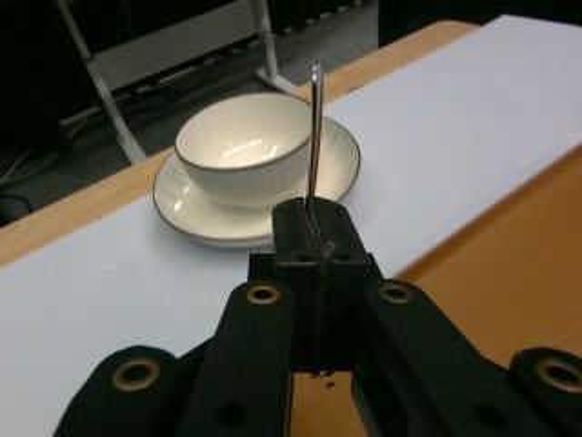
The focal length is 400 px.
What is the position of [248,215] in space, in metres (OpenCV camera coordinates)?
(-0.037, -0.002, 0.335)

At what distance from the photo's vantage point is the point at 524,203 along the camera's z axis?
0.31 m

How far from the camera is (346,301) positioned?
84 mm

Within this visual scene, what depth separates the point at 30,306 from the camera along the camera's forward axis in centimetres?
30.4

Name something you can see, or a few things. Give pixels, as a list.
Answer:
- thin metal utensil handle (315, 137)

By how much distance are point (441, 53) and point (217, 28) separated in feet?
4.54

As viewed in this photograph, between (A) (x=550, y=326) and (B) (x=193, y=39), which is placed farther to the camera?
(B) (x=193, y=39)

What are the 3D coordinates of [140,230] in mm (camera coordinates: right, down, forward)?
(-136, 11, 350)

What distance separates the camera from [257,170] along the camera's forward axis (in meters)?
0.27

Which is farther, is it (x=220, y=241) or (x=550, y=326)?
(x=220, y=241)

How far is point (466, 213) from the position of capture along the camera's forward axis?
0.31m

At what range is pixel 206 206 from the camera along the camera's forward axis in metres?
0.34

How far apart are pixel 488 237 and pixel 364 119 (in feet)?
0.64

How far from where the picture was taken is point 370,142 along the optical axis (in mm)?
396

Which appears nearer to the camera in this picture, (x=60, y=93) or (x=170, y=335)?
(x=170, y=335)

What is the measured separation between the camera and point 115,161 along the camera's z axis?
164.6 cm

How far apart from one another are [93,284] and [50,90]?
69.44 inches

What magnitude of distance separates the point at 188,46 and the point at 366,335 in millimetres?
1796
